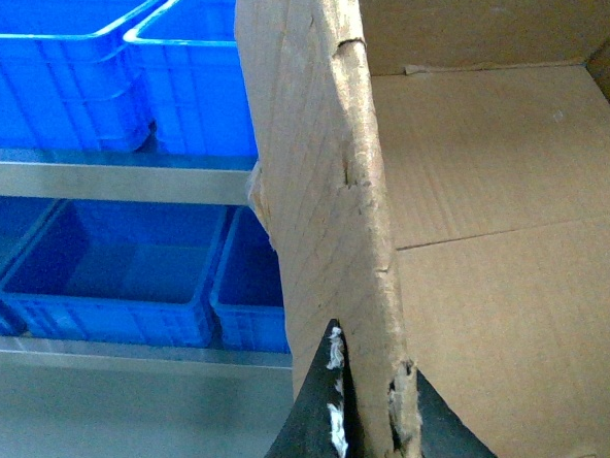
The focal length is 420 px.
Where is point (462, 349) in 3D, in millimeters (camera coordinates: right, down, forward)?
(96, 73, 249)

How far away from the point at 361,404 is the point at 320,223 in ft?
0.135

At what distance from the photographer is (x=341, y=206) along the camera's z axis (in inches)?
3.18

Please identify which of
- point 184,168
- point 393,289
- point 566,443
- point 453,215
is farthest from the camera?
point 184,168

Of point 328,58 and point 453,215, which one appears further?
point 453,215

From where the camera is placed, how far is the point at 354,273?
7.7 centimetres

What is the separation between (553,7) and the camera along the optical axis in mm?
300

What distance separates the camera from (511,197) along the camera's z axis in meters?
0.303

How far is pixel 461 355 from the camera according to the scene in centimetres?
24.7

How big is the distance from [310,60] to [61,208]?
1.105m

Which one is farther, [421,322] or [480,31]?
[480,31]

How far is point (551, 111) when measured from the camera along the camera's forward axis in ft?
1.121

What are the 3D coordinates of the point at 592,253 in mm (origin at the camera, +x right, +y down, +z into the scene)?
(204, 17, 288)

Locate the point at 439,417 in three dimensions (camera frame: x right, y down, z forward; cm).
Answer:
(2.1, 2.9, 6.3)

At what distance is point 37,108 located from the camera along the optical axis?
1.868 ft

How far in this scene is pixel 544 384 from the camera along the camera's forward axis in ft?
0.801

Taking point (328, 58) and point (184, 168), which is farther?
point (184, 168)

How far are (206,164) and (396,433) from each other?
535mm

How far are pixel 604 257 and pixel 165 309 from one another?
73.5 cm

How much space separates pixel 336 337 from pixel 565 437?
0.766 ft

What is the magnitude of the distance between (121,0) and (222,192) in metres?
0.484

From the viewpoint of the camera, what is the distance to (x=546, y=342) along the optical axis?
0.255 m

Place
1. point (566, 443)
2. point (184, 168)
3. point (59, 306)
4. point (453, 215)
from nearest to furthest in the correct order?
1. point (566, 443)
2. point (453, 215)
3. point (184, 168)
4. point (59, 306)
